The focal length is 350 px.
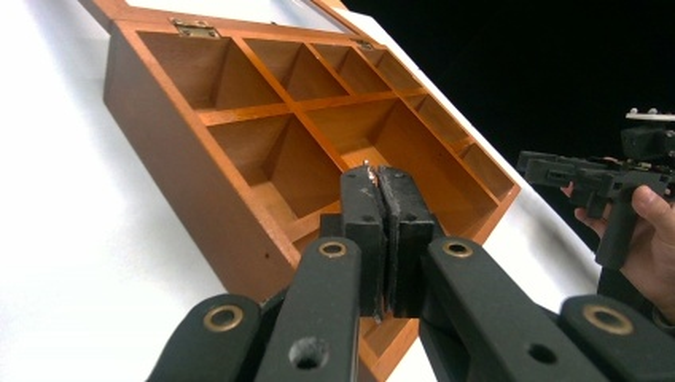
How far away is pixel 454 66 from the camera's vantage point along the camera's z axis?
110.0 cm

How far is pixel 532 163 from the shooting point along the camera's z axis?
0.369 metres

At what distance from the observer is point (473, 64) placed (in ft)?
3.489

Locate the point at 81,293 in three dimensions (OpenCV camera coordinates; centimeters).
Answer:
(-9.9, 4.0, 13.3)

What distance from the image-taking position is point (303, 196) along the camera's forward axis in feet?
0.669

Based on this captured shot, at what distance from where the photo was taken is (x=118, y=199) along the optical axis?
0.537 feet

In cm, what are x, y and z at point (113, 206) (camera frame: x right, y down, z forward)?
(-10.5, 0.7, 16.1)

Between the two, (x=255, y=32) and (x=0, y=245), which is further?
(x=255, y=32)

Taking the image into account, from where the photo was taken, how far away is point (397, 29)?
1.177 m

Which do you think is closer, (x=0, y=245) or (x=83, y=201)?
(x=0, y=245)

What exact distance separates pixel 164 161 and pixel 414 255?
0.136m

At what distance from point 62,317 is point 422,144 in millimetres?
250

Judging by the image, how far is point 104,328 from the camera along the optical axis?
0.427 feet

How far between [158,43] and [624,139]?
17.22 inches

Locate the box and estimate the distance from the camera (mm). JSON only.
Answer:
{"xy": [319, 159], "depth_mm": 189}

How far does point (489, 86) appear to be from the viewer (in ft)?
3.460

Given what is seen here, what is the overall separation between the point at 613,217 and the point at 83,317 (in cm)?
45.6

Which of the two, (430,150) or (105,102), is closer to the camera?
(105,102)
